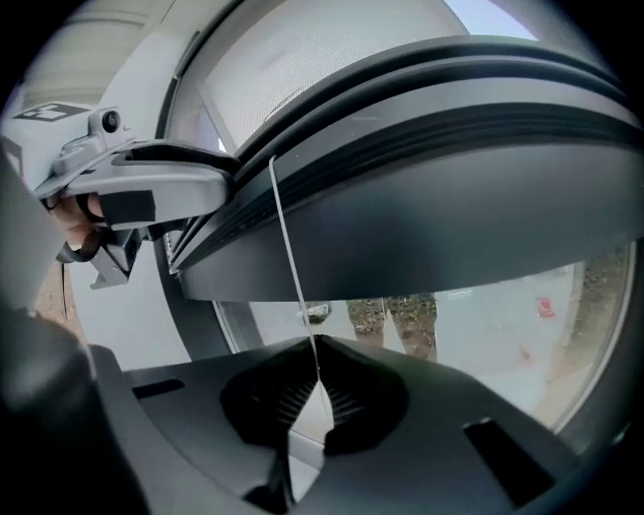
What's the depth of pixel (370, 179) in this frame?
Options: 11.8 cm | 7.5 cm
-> 7.5 cm
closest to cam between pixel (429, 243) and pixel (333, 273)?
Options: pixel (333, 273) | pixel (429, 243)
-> pixel (429, 243)
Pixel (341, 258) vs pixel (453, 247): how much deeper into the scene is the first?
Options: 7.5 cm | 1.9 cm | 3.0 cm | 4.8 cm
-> 3.0 cm
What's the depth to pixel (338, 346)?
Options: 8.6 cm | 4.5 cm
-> 8.6 cm
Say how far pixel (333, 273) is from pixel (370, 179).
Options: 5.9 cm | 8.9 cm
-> 5.9 cm
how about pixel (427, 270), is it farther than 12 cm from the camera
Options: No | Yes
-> No
